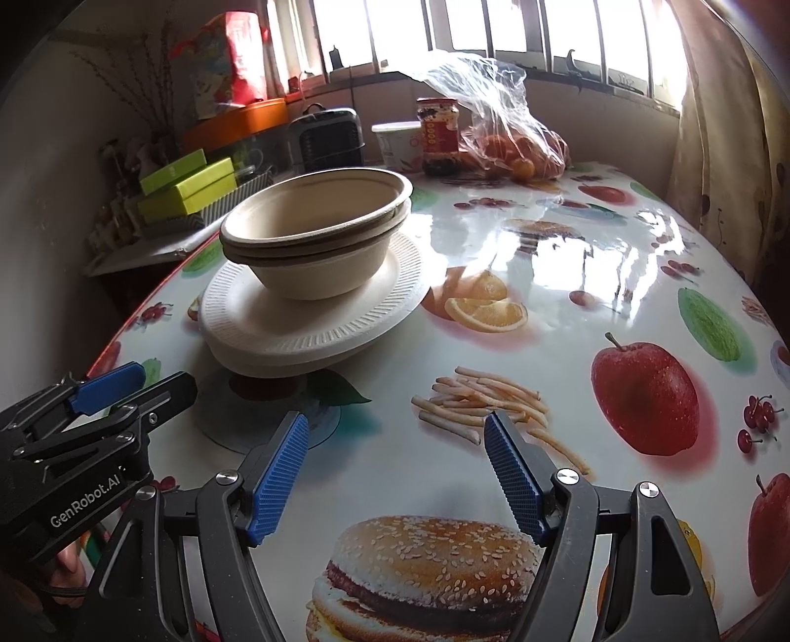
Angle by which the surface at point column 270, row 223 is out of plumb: 24°
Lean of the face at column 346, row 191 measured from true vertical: 34°
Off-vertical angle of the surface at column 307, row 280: 27°
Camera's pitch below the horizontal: 41°
